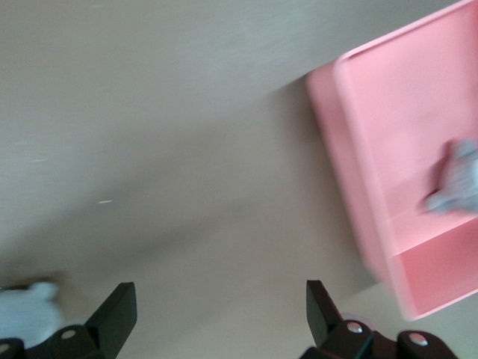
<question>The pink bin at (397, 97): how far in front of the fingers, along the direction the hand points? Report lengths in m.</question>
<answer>Close to 0.221 metres.</answer>
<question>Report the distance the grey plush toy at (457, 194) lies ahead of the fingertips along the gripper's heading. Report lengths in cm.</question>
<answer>I'd say 20.3 centimetres.</answer>
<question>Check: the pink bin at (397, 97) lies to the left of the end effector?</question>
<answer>no</answer>
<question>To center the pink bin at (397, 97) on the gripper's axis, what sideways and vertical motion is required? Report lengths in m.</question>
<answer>It's 0.215 metres right and 0.142 metres up in the gripper's frame.</answer>
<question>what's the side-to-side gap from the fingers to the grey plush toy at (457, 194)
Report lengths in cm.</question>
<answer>Roughly 29.0 centimetres right.</answer>
